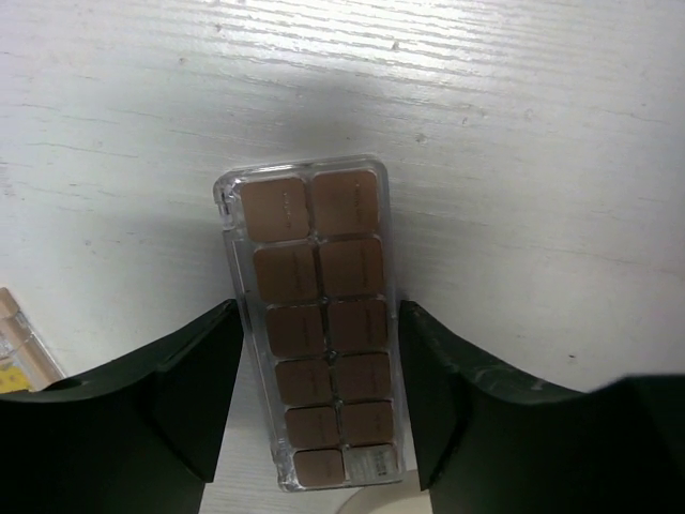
1. fingers to the brown palette at (x=313, y=322) how far
approx. 0.011 meters
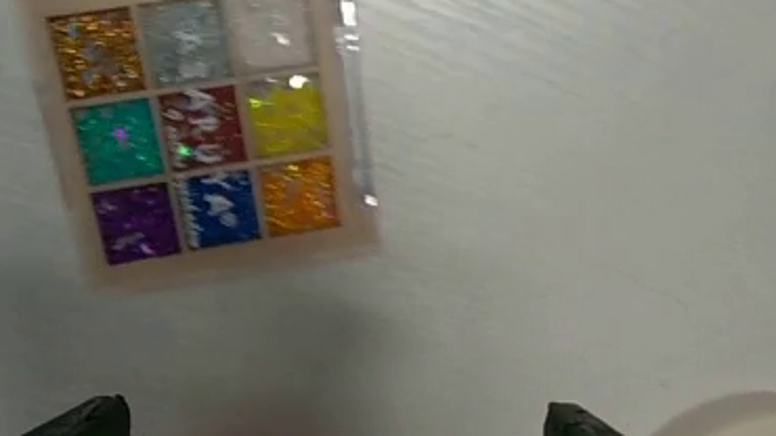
2. fingers to the colourful palette at (x=206, y=118) how far
approx. 0.082 meters
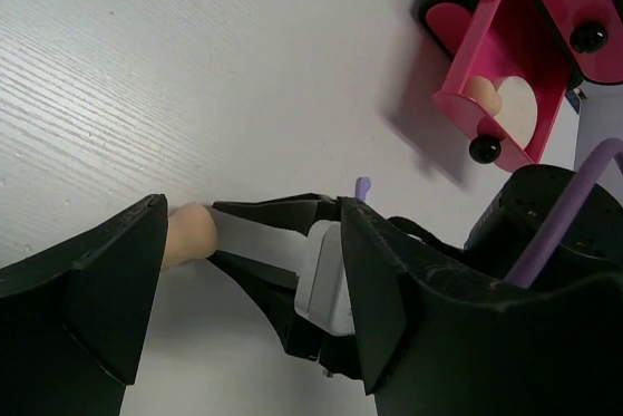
3. fingers to the thin purple stick at (x=362, y=186) how far
approx. 0.305 meters
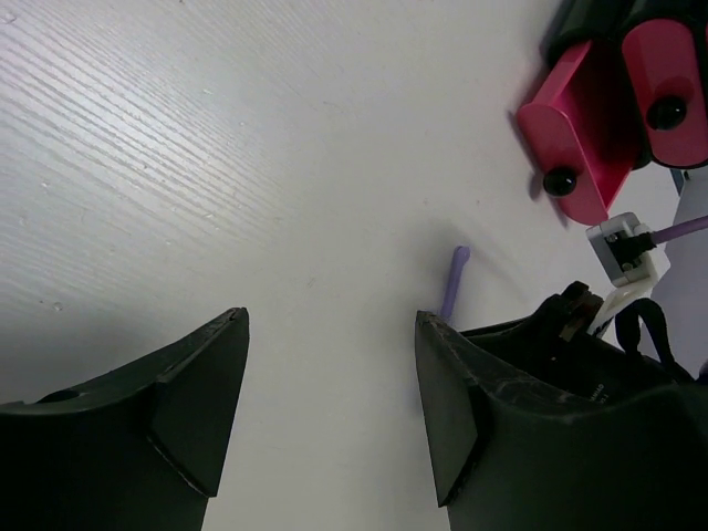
4. fingers to the stick at (x=454, y=282) how far
approx. 0.252 meters
